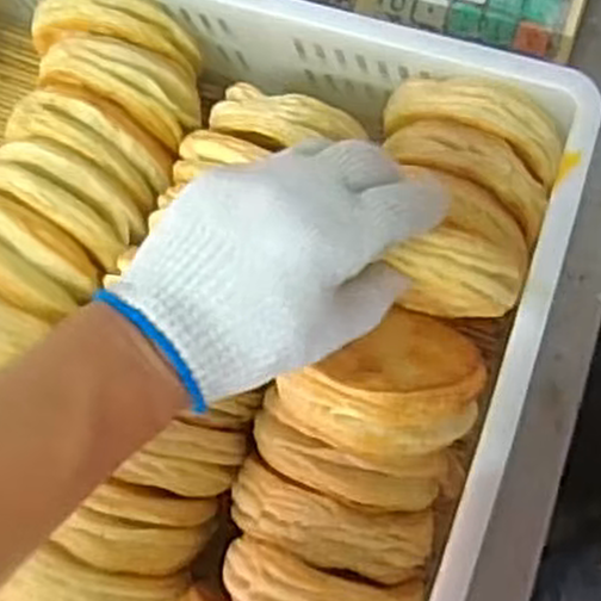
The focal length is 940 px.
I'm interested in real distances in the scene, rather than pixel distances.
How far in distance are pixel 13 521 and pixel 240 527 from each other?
19.4 centimetres

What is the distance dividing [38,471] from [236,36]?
34.9 cm

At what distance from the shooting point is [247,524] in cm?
51.5

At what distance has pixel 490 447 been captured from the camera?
47.6 cm

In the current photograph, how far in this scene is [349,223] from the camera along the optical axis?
0.404 meters

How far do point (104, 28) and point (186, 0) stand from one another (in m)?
0.055

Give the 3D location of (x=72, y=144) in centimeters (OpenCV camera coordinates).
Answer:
(-13.8, -9.5, 57.4)

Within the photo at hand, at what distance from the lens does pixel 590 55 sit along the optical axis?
2.151 feet

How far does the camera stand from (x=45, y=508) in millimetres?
358

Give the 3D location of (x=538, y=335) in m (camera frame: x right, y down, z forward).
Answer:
(0.123, 0.017, 0.485)

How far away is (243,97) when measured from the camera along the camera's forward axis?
0.568m

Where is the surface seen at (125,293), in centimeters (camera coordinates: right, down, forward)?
(-7.3, -0.4, 41.0)

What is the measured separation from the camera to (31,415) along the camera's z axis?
352mm

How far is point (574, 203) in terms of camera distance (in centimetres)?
48.9

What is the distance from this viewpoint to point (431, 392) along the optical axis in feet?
1.523
